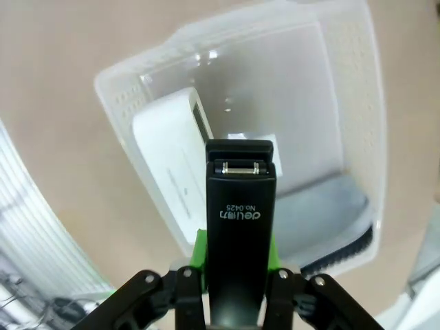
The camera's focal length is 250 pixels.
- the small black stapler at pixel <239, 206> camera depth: 0.095 m
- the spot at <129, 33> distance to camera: 0.211 m
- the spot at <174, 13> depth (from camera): 0.202 m
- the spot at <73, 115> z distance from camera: 0.248 m
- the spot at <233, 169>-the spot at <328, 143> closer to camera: The spot at <233, 169>
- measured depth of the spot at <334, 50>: 0.212 m
